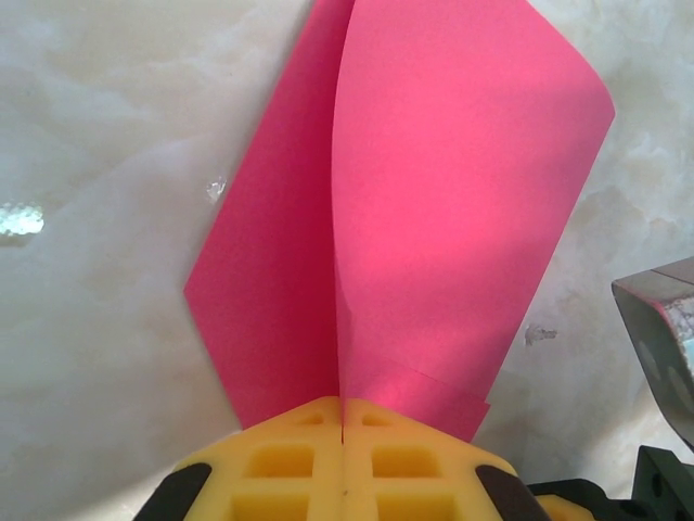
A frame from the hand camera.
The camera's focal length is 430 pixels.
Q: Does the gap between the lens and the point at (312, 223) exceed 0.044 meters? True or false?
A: true
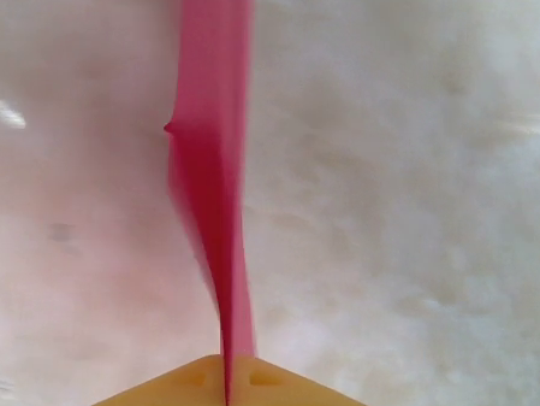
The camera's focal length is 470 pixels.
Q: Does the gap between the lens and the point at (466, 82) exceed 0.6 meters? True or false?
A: false
